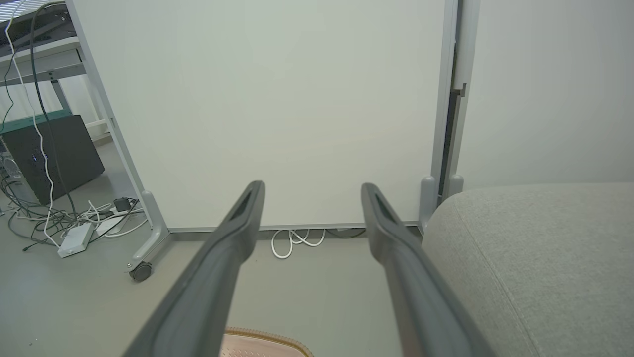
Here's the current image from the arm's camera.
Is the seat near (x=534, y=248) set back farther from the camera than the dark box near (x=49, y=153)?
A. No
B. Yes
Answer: A
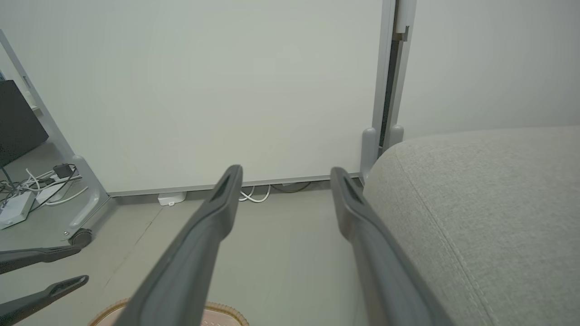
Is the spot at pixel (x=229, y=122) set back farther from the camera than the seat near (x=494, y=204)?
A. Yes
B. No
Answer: A
